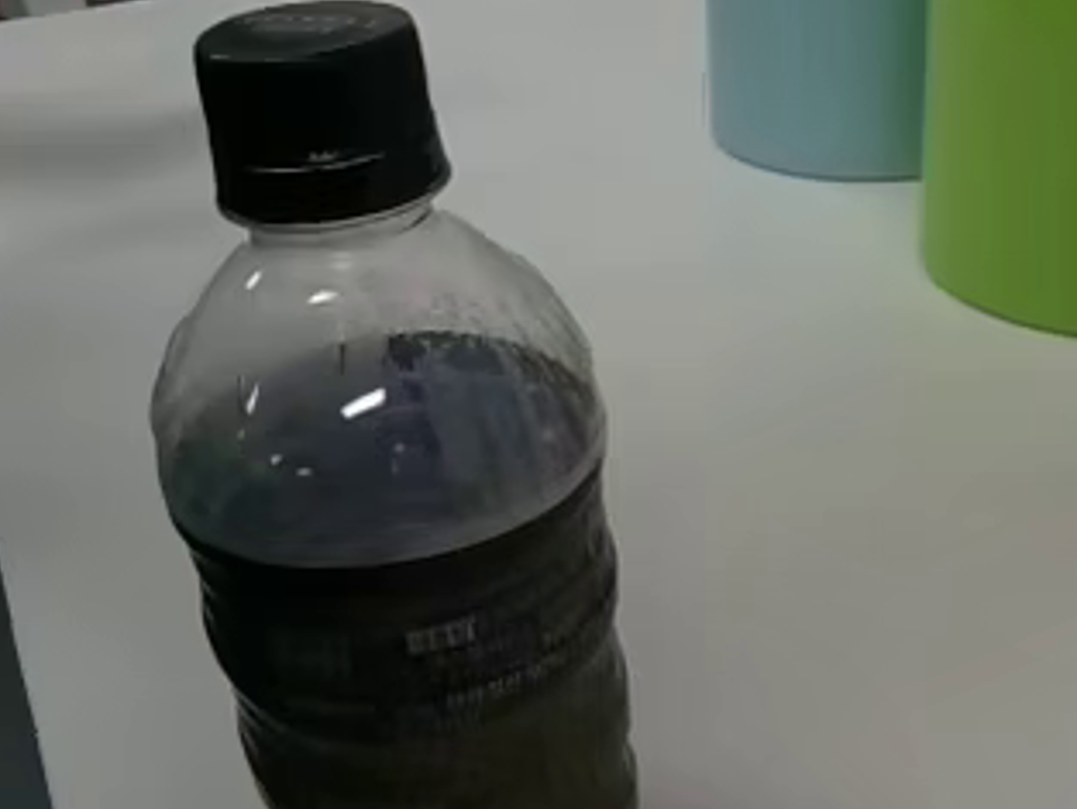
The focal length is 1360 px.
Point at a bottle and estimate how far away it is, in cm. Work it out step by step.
Pixel: (383, 469)
Edges: (200, 574), (599, 480)
Apparent size = √((599 - 200)² + (574 - 480)²) = 410 px
Real size ≈ 6.0 cm
Distance from the camera = focal length × real size / apparent size = 1360 × 6.0 / 410 = 19.9 cm
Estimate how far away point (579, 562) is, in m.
0.209
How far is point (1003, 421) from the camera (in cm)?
43.5
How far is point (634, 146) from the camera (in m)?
0.661
